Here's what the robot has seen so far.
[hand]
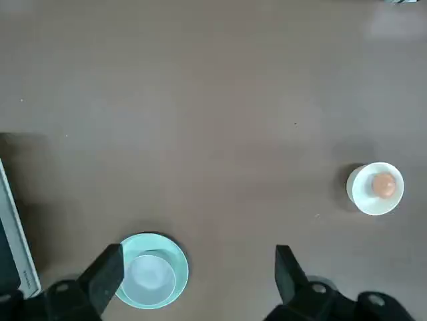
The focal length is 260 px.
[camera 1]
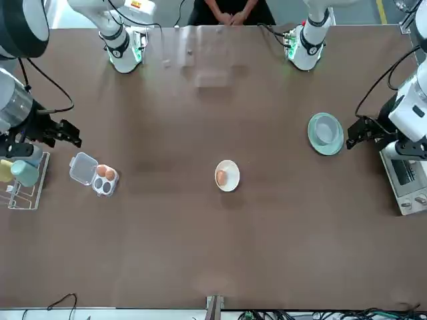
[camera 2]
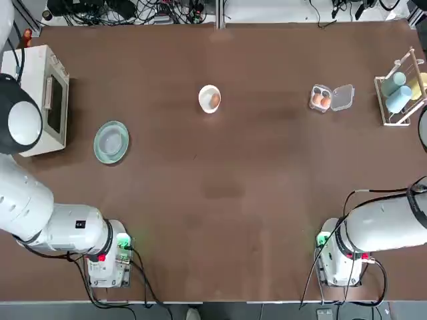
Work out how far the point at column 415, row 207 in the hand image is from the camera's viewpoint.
~0.629 metres

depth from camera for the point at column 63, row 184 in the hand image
~0.581 metres

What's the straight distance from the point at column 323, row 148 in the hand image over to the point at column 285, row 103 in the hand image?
~0.139 metres

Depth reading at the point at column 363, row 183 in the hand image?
~0.598 metres

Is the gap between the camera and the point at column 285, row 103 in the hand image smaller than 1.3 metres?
yes

